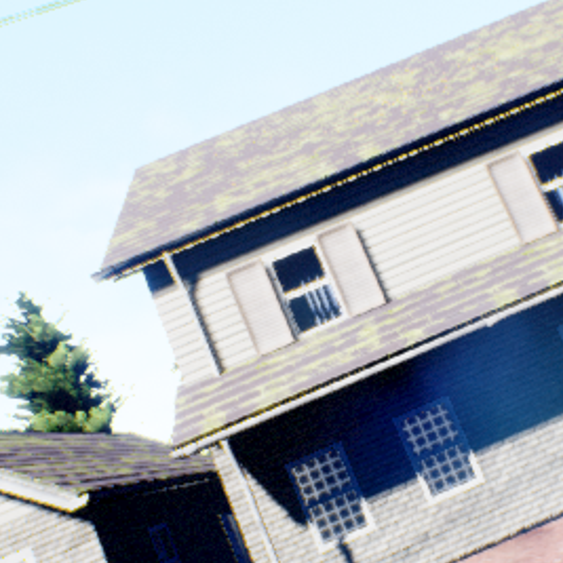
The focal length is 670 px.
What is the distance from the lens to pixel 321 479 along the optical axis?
38.3 ft

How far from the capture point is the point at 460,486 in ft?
35.6

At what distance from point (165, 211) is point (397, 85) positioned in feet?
20.6

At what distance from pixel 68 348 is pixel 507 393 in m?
21.7

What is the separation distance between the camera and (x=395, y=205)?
1218 centimetres

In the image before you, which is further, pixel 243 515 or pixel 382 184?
pixel 382 184

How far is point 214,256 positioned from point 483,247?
15.9 feet

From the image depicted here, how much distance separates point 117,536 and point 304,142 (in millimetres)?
8672

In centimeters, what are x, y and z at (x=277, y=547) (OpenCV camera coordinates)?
(-3, 451, 1117)

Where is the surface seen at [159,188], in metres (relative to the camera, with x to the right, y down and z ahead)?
(-2.60, -2.01, 16.23)

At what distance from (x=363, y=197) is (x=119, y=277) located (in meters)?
4.57

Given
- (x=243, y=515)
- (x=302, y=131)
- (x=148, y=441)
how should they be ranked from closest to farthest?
(x=243, y=515) → (x=302, y=131) → (x=148, y=441)

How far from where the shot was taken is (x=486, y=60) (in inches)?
595

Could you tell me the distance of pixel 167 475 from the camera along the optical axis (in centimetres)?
1560

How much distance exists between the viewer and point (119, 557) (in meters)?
12.1

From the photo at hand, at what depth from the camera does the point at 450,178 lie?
12.1 metres

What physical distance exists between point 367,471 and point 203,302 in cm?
416

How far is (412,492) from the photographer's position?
10959 mm

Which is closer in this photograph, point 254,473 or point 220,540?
point 254,473

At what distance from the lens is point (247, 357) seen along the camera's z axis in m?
12.0

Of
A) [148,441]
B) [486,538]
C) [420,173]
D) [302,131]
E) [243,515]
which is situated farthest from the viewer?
[148,441]

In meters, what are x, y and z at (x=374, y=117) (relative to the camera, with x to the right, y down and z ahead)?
(2.06, -3.42, 14.51)
